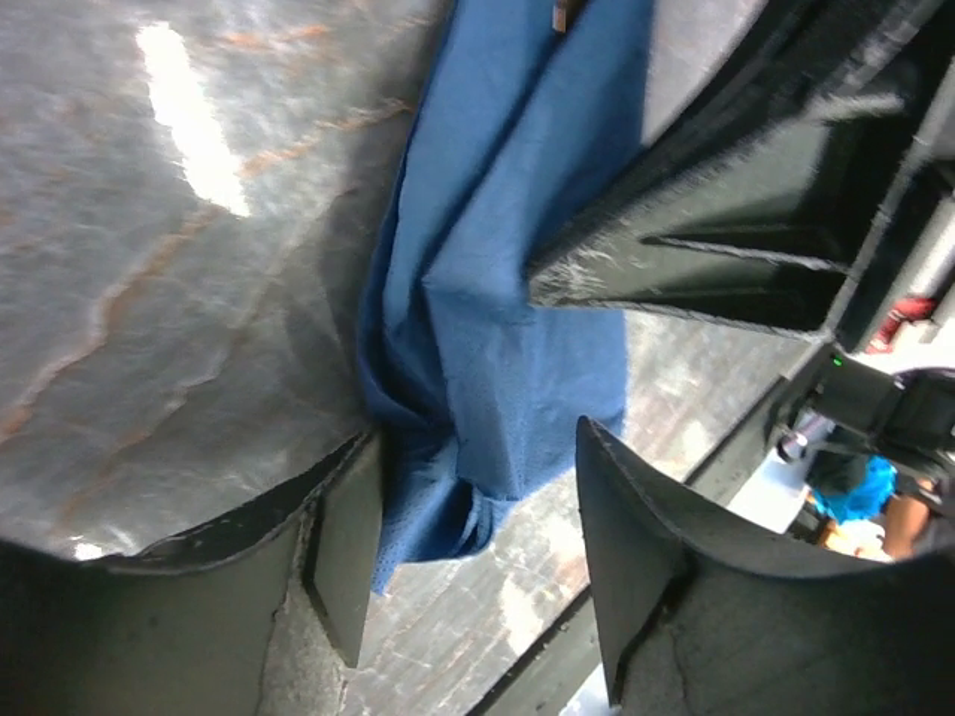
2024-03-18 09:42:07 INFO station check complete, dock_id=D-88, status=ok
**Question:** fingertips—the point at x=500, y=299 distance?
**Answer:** Distance is 1.5 inches.

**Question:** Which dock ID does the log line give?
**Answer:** D-88

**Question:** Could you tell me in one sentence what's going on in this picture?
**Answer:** A folded, rumpled blue cloth lies on a grey, veined surface, with two dark gripper fingers at the bottom edge and another dark robotic gripper reaching in from the upper right.

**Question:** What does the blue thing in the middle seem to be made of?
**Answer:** Woven fabric

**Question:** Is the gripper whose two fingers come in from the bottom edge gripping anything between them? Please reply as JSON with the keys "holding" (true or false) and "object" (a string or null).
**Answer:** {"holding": false, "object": null}

